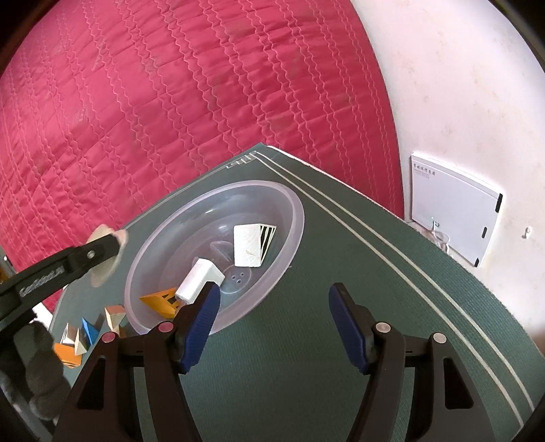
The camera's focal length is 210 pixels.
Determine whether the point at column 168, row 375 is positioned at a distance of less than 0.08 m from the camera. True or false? true
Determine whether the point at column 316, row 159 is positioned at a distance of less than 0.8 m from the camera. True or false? true
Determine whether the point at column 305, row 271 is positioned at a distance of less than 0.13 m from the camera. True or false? false
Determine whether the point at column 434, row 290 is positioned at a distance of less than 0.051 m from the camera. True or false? false
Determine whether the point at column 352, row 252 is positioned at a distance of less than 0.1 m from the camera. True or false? false
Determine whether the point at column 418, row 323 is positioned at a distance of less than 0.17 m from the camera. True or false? true
